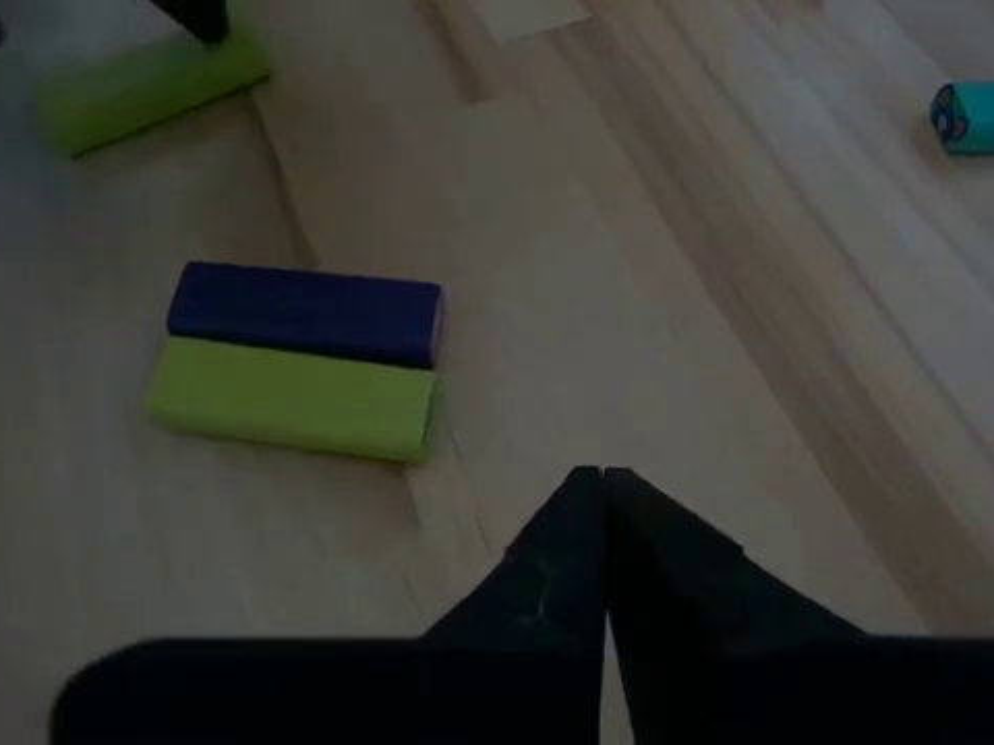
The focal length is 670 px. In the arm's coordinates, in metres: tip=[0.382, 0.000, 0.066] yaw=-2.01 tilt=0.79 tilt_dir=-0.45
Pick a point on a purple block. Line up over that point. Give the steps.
Purple block: at (303, 309)
Where the gripper would land: (577, 566)
Offset right in the image ≈ -0.078 m
Offset up in the image ≈ 0.069 m
Image right, in the arm's axes = (cos(yaw), sin(yaw)) = (cos(-2.01), sin(-2.01)) = (-0.425, -0.905)
Image up, in the arm's axes = (-sin(yaw), cos(yaw)) = (0.905, -0.425)
Move = offset right × image right + offset up × image up = -0.078 × (-0.425, -0.905) + 0.069 × (0.905, -0.425) = (0.096, 0.041) m
Goal = tip + move = (0.382, 0.000) + (0.096, 0.041) = (0.478, 0.041) m
Length of the move = √(0.096² + 0.041²) = 0.104 m
Lined up already (within 0.02 m)? 0.104 ≥ 0.02, so no
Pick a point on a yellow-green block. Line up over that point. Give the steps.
Yellow-green block: at (288, 404)
Where the gripper would land: (577, 566)
Offset right in the image ≈ -0.077 m
Offset up in the image ≈ 0.040 m
Image right, in the arm's axes = (cos(yaw), sin(yaw)) = (cos(-2.01), sin(-2.01)) = (-0.425, -0.905)
Image up, in the arm's axes = (-sin(yaw), cos(yaw)) = (0.905, -0.425)
Move = offset right × image right + offset up × image up = -0.077 × (-0.425, -0.905) + 0.040 × (0.905, -0.425) = (0.069, 0.053) m
Goal = tip + move = (0.382, 0.000) + (0.069, 0.053) = (0.451, 0.053) m
Length of the move = √(0.069² + 0.053²) = 0.087 m
Lined up already (within 0.02 m)? 0.087 ≥ 0.02, so no
